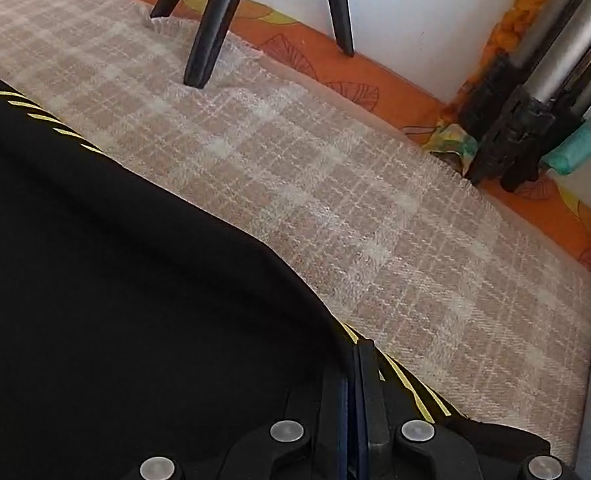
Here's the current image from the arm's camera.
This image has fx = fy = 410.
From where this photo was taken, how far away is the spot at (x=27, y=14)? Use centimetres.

25.9

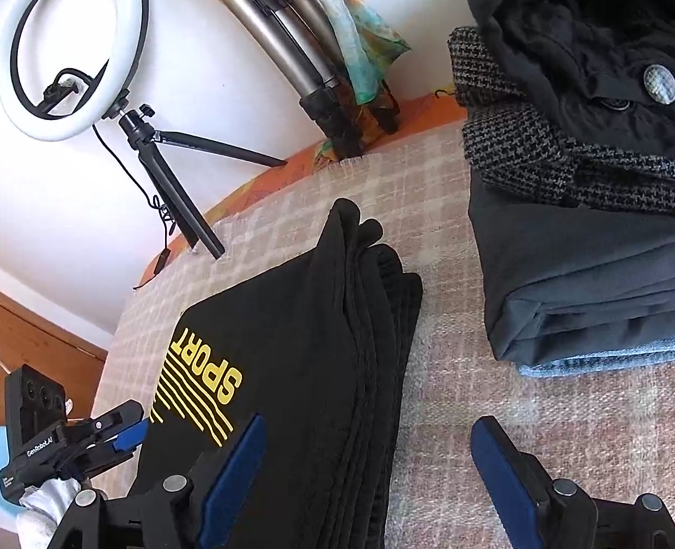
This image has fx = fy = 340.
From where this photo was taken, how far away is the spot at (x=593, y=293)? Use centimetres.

6.1

